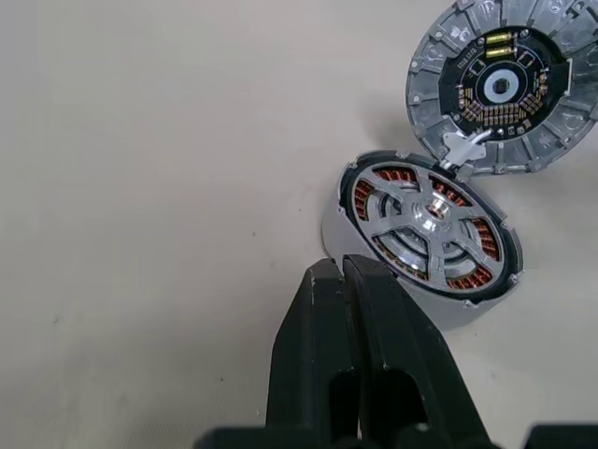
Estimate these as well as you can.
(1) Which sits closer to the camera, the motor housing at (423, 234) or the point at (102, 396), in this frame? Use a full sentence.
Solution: In this photo, of the motor housing at (423, 234) and the point at (102, 396), the one closer to the camera is the point at (102, 396).
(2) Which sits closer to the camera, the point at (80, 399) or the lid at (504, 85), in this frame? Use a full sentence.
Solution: In this photo, of the point at (80, 399) and the lid at (504, 85), the one closer to the camera is the point at (80, 399).
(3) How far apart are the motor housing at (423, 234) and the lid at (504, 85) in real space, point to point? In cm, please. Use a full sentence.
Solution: The real-world distance between the motor housing at (423, 234) and the lid at (504, 85) is approximately 8.7 cm.
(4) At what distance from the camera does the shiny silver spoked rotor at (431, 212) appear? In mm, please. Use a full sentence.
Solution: The estimated depth of the shiny silver spoked rotor at (431, 212) from the camera is 174 mm.
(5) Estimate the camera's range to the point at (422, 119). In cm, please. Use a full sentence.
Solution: From where the picture was taken, the point at (422, 119) is about 19.7 cm away.
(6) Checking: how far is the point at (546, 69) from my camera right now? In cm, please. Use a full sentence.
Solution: The distance between the lens and the point at (546, 69) is 17.2 cm.
